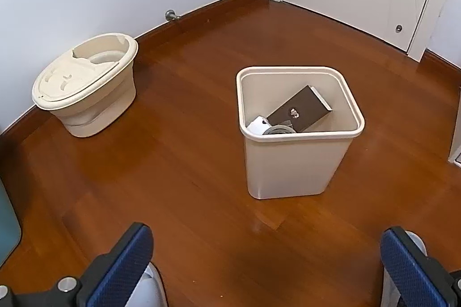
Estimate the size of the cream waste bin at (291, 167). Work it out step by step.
True size ≈ 30.1 cm
Edge pixels: (296, 67), (308, 194)
Size in the image = √((308 − 296)² + (194 − 67)²) = 128 px
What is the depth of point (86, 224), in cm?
57.7
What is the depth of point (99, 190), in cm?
64.3
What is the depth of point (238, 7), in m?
1.357
